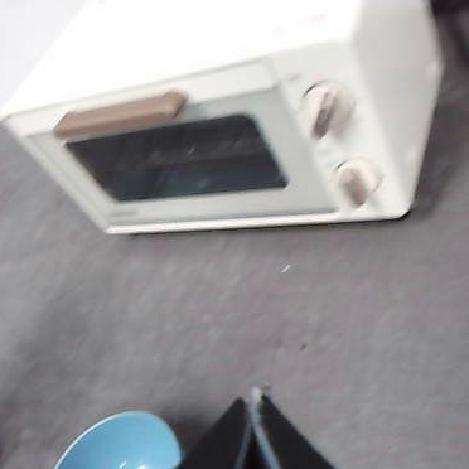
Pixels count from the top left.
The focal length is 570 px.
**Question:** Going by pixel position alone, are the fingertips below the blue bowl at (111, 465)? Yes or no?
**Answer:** No.

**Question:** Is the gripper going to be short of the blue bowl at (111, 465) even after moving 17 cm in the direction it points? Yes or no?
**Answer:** Yes

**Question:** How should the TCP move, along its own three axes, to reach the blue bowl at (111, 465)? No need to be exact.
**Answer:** Move 0.12 m to the left, 0.23 m down and 0.28 m forward.

